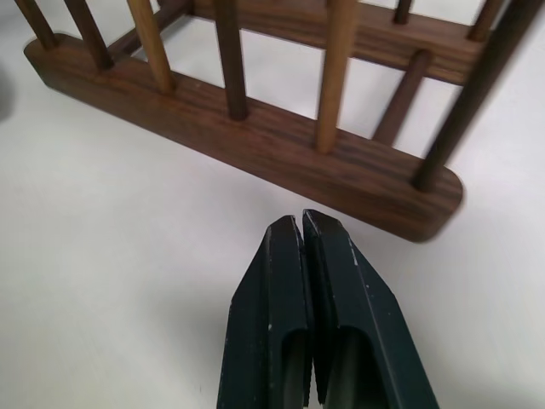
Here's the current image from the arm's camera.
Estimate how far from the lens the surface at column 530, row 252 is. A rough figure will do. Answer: 12 cm from the camera.
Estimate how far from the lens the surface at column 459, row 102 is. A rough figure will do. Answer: 9 cm from the camera.
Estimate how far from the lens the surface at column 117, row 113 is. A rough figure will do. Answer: 17 cm from the camera.
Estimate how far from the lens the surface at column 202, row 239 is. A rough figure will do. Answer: 13 cm from the camera.
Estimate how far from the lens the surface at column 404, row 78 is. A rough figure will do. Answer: 17 cm from the camera.
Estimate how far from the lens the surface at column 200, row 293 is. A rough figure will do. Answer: 12 cm from the camera.
